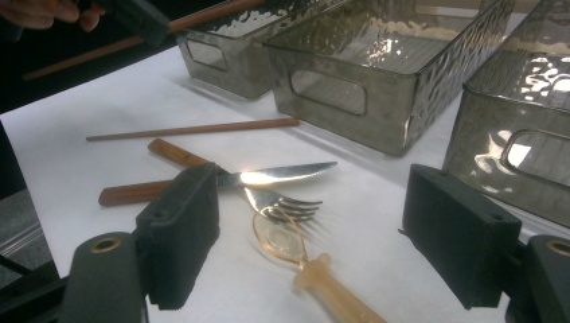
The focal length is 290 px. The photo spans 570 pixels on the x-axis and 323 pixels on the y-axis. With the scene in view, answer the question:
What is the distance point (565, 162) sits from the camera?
0.16 m

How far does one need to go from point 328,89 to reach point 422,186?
8.51 inches

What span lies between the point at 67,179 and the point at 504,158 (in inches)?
14.66

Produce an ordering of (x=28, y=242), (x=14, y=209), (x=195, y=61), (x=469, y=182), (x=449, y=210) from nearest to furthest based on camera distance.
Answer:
(x=449, y=210)
(x=469, y=182)
(x=195, y=61)
(x=28, y=242)
(x=14, y=209)

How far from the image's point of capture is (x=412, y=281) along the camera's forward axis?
17.1 cm

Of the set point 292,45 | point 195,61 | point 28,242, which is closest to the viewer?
point 292,45

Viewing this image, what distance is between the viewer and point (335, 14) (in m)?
0.35

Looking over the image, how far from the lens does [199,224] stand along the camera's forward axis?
80 millimetres

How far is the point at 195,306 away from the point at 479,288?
159 mm

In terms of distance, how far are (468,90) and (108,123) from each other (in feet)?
1.26

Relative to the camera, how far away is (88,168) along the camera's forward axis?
0.30 meters

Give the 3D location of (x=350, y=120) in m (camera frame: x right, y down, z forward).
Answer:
(0.057, -0.036, 0.256)

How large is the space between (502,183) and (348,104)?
0.14m

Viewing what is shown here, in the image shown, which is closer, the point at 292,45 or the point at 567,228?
the point at 567,228

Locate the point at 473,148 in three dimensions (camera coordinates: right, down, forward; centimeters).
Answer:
(12.5, -0.8, 19.2)

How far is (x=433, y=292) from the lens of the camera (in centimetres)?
16.5

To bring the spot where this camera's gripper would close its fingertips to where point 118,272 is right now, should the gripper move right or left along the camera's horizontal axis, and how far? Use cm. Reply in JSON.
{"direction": "left", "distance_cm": 4.0}

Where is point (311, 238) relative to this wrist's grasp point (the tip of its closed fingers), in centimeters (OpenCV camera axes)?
(1.0, 4.7, 9.0)

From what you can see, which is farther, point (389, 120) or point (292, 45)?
point (292, 45)

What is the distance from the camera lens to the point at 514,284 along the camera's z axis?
0.06m

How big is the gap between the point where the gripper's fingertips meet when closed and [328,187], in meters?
0.13

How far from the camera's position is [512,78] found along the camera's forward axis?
30.5cm

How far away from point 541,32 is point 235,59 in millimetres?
349

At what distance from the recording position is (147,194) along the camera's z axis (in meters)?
0.24

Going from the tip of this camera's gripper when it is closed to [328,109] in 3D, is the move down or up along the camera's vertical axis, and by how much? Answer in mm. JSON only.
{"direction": "up", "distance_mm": 54}

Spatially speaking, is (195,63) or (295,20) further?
(195,63)

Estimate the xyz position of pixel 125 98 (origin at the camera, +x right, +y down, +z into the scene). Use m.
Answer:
(-0.224, -0.088, 0.411)
